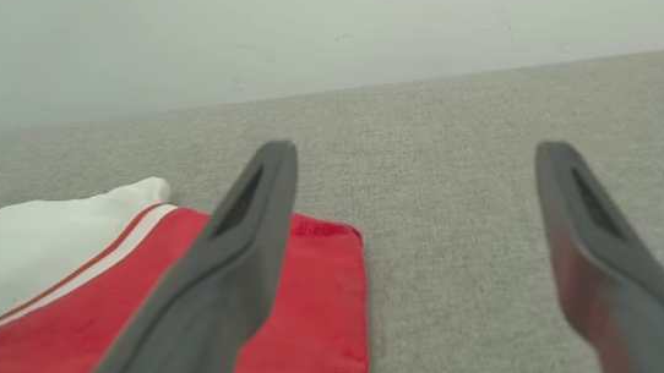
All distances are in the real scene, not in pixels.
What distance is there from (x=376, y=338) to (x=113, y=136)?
10.57 inches

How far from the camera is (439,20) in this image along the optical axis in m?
0.56

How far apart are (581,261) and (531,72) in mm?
364

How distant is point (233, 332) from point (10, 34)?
2.009ft

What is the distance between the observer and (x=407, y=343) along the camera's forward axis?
0.23 metres

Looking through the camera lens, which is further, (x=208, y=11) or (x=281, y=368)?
(x=208, y=11)

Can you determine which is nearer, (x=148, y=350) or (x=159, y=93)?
(x=148, y=350)

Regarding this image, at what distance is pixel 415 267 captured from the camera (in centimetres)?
26.2

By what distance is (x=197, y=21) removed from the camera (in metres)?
0.58

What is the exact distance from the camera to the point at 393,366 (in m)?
0.23

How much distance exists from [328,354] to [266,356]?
22 millimetres

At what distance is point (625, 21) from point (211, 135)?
0.42m

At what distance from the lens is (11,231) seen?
33.3 centimetres

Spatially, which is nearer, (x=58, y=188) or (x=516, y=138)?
(x=516, y=138)

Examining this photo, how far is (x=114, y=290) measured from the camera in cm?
25.8

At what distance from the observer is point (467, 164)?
0.32 metres

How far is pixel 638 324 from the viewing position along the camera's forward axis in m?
0.07

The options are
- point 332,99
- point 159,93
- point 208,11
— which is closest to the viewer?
point 332,99

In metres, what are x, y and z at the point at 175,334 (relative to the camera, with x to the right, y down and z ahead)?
(-0.019, 0.018, 0.078)

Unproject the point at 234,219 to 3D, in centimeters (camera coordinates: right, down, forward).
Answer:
(-1.5, 0.5, 9.6)

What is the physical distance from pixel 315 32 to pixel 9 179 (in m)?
0.30

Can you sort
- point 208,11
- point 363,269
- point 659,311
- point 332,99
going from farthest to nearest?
1. point 208,11
2. point 332,99
3. point 363,269
4. point 659,311

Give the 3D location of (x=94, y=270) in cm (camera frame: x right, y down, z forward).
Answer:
(-10.0, 3.5, 27.1)
